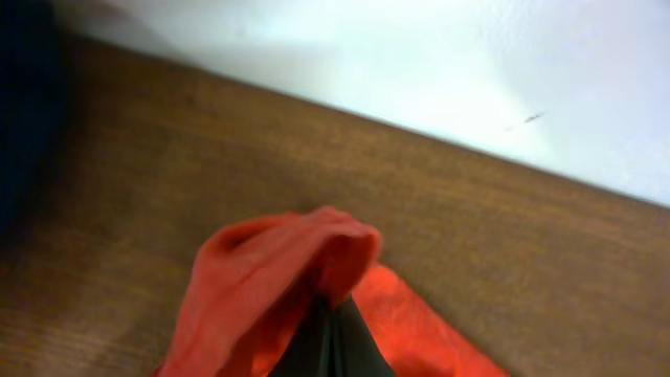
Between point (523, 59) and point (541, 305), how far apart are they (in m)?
0.10

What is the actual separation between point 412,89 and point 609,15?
6.2 cm

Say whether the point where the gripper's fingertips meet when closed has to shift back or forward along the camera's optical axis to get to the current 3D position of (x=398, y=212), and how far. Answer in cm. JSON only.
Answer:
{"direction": "forward", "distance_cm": 5.4}

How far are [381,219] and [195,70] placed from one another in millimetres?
106

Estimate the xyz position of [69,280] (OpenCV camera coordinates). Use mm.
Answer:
(-98, 33, 123)

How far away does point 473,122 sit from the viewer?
0.14 metres

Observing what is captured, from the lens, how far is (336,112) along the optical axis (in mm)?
157

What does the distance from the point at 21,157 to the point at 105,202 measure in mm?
29

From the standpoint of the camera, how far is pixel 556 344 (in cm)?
14.4

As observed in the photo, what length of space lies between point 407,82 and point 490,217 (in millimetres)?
73

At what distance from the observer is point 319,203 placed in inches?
5.70

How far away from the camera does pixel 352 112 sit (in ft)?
0.52

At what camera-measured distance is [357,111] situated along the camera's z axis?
158mm

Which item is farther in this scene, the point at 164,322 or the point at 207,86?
the point at 207,86

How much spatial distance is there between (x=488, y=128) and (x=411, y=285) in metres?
0.07

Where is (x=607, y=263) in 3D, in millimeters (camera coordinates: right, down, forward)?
(127, 35, 157)

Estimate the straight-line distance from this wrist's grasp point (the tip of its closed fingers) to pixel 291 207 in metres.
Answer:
0.06

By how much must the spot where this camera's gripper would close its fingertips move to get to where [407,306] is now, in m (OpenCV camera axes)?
(0.030, 0.014, 0.042)

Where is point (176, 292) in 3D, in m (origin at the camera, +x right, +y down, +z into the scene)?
(-0.060, 0.039, 0.128)

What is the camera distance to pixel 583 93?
0.371 ft

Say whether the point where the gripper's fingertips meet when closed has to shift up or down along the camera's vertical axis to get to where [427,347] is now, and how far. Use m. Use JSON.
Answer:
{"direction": "down", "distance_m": 0.029}

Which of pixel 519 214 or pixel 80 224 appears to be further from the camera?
pixel 519 214

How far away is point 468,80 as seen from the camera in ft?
0.40

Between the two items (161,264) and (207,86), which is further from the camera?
(207,86)

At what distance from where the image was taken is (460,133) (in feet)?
0.51
